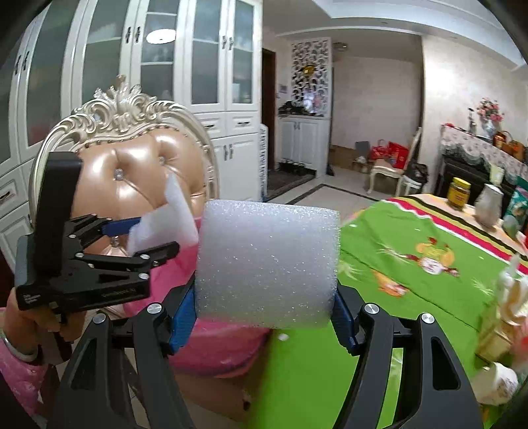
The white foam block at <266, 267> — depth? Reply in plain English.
About 0.094 metres from the camera.
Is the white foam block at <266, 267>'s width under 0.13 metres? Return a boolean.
True
